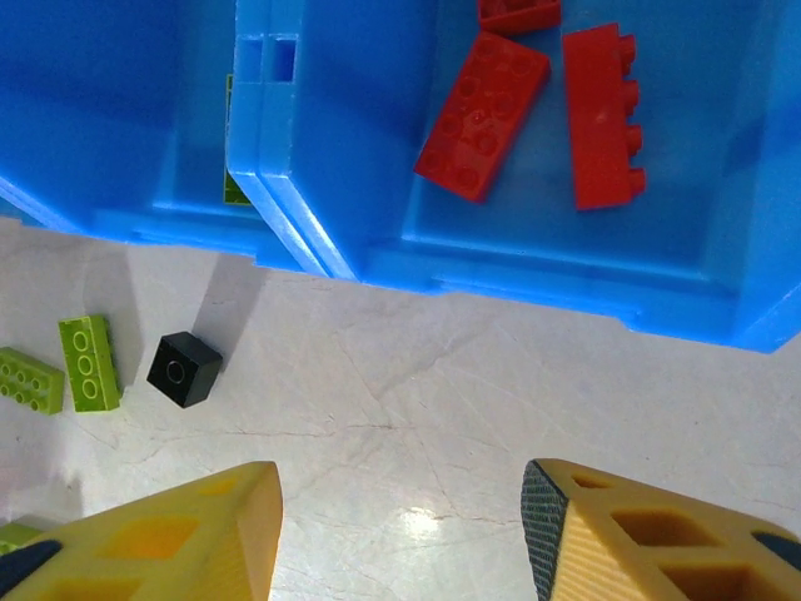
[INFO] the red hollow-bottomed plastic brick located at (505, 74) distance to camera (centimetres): 20.1
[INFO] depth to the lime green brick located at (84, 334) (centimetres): 31.9
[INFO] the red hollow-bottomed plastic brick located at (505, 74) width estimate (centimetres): 3.3
